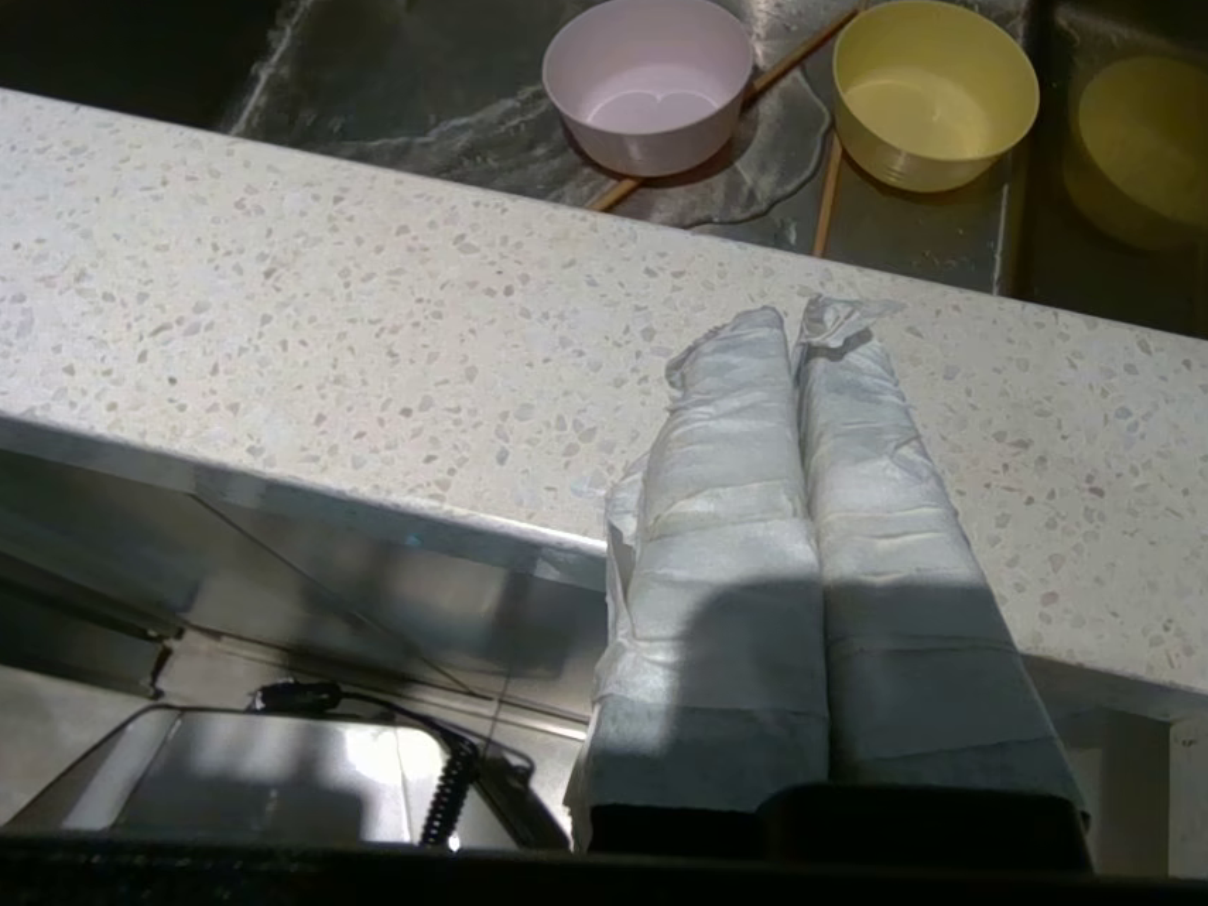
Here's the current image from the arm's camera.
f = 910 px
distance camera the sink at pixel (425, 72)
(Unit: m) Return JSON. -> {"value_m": 0.565}
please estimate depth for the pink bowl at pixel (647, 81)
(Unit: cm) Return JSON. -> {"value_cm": 55.5}
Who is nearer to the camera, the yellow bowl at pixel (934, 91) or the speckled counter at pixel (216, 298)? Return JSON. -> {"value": "speckled counter"}
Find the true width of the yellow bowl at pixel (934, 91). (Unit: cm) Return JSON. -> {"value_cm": 11.9}
